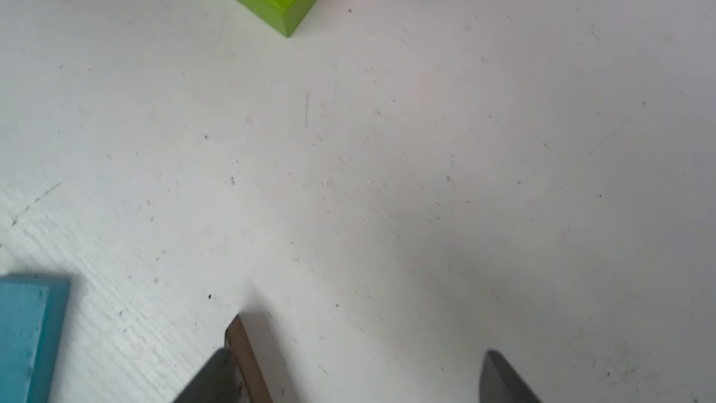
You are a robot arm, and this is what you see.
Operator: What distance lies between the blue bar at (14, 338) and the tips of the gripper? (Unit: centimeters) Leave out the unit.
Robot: 16.6
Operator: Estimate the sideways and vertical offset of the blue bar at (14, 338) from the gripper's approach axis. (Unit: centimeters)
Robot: 14.4 to the left, 5.9 down
